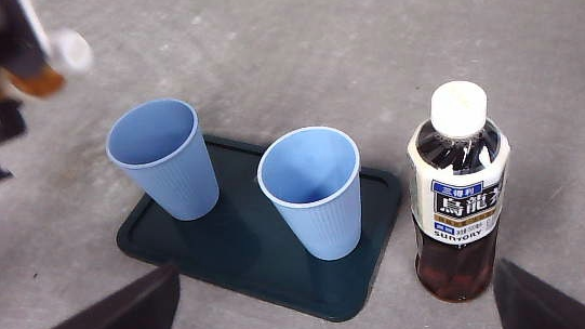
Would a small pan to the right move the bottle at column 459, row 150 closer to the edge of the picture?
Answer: No
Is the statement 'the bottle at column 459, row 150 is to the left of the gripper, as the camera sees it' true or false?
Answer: False
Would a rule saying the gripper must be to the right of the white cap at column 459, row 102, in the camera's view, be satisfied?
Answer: No
